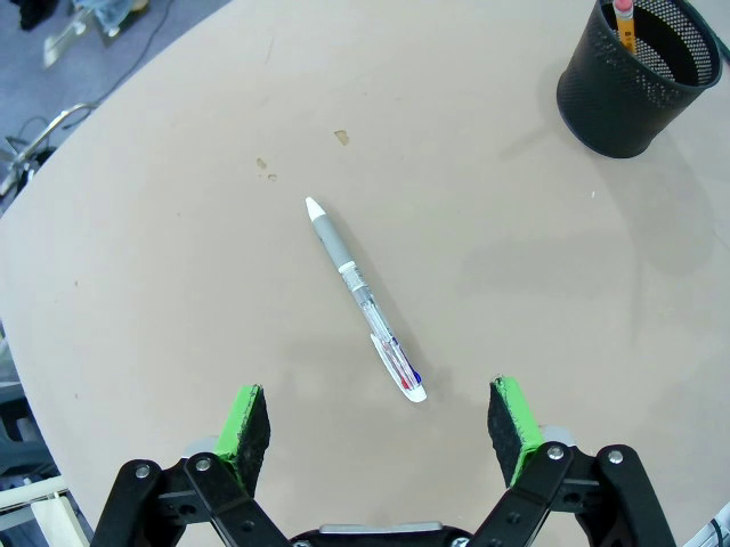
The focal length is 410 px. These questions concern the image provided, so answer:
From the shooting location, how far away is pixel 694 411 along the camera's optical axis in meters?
0.21

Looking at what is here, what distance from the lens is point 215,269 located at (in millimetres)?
266

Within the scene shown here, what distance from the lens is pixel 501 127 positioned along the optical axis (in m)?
0.25

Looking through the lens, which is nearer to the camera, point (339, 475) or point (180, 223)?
point (339, 475)

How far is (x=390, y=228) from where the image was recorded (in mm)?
253

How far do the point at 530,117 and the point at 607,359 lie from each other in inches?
6.50

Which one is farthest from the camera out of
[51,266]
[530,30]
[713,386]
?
[51,266]

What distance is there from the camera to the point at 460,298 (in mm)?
243

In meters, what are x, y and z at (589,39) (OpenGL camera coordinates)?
(0.120, 0.129, -0.172)

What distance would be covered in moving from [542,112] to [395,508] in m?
0.28

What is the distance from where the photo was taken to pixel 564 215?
0.24 m

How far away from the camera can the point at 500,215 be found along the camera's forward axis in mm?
244

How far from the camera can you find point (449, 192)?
9.86 inches

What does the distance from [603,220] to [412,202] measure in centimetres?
12.6

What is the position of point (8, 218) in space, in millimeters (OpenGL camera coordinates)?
(-367, 63, -309)

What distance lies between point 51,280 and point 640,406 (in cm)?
46.5

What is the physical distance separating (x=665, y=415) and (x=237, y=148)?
1.146 feet

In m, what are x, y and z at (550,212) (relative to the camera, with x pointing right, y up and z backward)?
(0.117, 0.042, -0.240)

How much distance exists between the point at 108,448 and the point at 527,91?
411 millimetres

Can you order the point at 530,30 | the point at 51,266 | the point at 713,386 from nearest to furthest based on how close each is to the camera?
the point at 713,386
the point at 530,30
the point at 51,266

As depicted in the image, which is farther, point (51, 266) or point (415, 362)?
point (51, 266)

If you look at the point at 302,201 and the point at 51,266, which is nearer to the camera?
the point at 302,201

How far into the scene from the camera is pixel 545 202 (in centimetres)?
24.1
